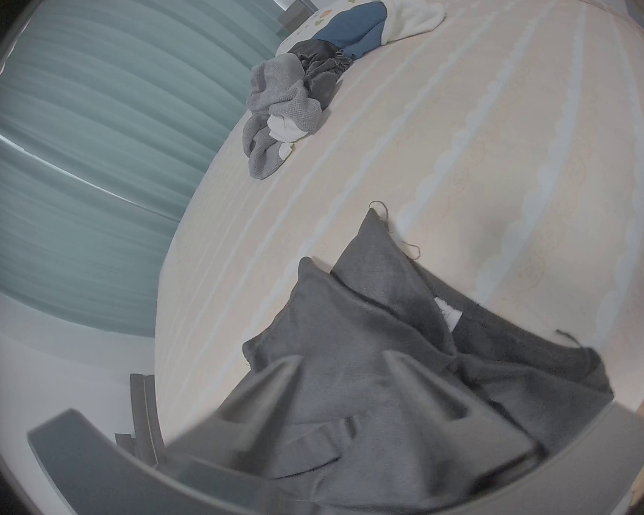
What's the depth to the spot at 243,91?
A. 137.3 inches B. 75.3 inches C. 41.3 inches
C
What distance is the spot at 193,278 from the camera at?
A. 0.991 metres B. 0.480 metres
B
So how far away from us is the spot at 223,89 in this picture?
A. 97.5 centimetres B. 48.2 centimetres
A
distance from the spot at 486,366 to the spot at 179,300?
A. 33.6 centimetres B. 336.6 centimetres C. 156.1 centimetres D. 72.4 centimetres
D
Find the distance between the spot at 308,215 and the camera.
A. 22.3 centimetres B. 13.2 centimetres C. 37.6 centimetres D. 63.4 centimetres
A
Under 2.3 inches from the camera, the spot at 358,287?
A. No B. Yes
A
